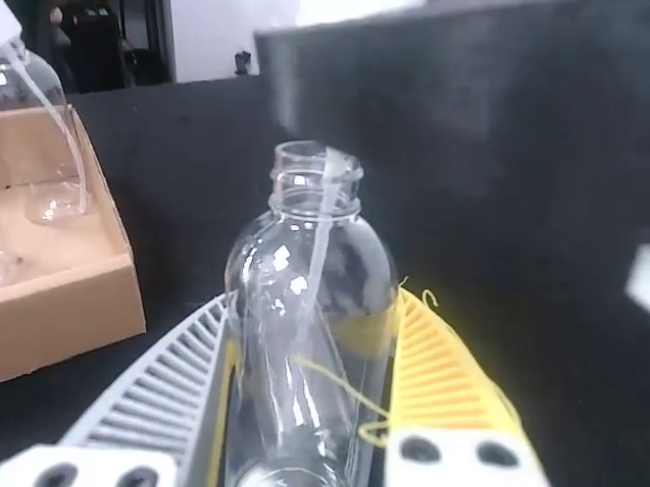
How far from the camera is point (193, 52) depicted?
1483mm

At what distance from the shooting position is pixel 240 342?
0.11 m

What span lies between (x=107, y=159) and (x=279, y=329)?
331 millimetres

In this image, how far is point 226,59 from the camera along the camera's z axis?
5.032 feet

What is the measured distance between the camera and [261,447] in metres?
0.11

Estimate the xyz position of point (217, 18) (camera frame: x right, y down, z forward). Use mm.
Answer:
(-336, -706, 1443)

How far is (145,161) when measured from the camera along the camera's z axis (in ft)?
1.24

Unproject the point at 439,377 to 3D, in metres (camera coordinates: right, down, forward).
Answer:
(0.023, 0.028, 0.097)

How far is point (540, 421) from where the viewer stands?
240mm

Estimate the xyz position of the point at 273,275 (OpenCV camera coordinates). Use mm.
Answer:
(-12, 7, 105)

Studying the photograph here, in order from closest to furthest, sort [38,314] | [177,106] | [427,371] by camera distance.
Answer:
1. [427,371]
2. [38,314]
3. [177,106]

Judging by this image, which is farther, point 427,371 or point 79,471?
point 427,371

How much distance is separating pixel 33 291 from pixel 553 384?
0.877 feet

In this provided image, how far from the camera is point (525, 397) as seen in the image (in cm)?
24.9

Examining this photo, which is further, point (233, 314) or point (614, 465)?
point (614, 465)

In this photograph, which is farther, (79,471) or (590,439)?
(590,439)

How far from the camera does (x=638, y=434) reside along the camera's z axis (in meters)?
0.24

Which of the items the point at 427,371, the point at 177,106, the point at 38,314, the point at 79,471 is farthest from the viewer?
the point at 177,106

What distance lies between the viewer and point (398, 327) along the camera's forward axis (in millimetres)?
113

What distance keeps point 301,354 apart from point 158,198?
0.895 feet

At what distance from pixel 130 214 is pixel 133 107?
0.568ft

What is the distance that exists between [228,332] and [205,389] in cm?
1.9

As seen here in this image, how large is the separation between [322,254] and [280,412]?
38mm
